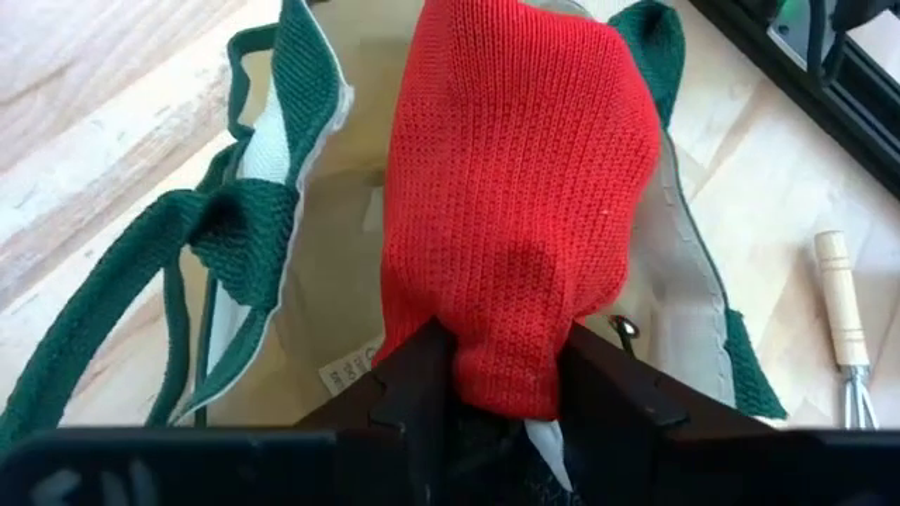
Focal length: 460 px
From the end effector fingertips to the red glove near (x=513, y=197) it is 3.4 cm.
